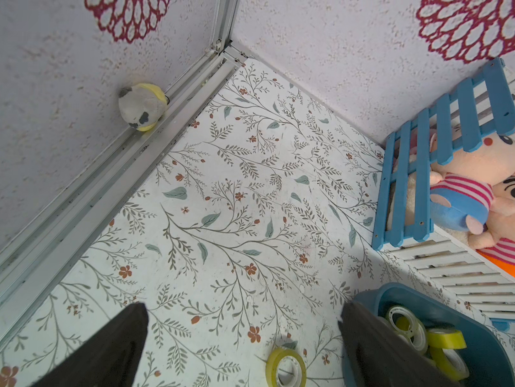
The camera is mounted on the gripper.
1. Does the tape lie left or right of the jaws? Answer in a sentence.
To line up with the tape, the gripper must shift right.
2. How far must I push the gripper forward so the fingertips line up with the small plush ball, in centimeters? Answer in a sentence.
Depth-wise, along the approach, the small plush ball lies in front of the fingers by 27.9 cm.
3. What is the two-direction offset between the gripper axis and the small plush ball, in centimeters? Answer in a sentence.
Centering the claw on the small plush ball means moving it 16.1 cm to the left and 4.9 cm up.
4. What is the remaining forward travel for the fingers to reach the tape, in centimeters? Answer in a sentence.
Depth-wise, along the approach, the tape lies in front of the fingers by 8.9 cm.
